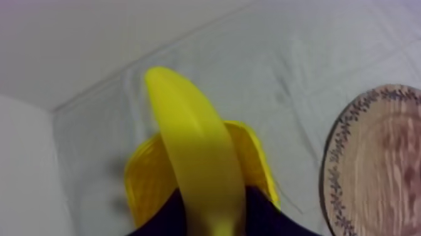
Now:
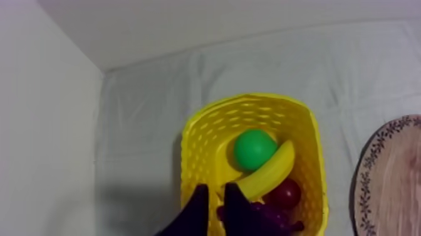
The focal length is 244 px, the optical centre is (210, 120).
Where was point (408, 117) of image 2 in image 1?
[374, 91]
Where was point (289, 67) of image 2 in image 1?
[227, 64]
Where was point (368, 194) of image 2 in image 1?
[339, 189]
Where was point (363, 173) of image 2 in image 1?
[331, 168]
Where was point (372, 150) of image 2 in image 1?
[337, 140]
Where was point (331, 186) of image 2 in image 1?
[296, 188]
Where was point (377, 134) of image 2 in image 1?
[340, 120]
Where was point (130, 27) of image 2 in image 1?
[53, 69]
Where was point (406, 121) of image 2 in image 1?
[373, 96]
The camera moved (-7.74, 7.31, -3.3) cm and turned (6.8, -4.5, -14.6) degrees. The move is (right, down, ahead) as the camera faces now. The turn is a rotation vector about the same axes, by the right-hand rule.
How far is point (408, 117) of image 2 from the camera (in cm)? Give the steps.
In image 1: (374, 91)
Lens distortion: too large to triangulate
Depth ≈ 35.7 cm
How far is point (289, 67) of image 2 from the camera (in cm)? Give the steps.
In image 1: (227, 64)
Lens distortion: too large to triangulate
Depth ≈ 46.6 cm
